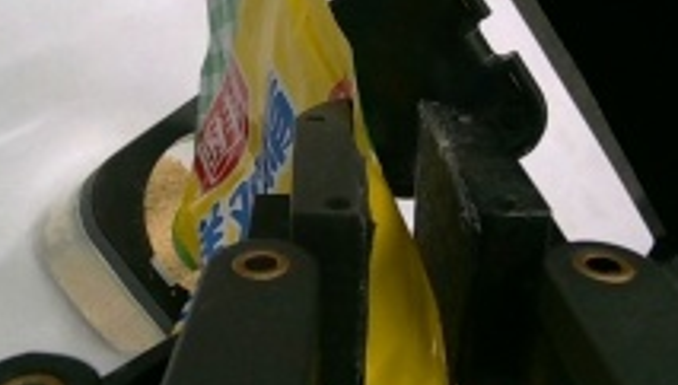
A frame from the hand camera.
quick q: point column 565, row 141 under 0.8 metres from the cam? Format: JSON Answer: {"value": true}
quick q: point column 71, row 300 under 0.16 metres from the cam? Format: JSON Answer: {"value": false}
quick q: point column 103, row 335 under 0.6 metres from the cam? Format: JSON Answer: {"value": true}
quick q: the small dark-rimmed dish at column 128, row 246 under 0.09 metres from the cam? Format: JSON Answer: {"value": false}
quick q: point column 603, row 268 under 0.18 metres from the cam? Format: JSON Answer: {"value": true}
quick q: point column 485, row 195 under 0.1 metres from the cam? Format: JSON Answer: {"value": true}
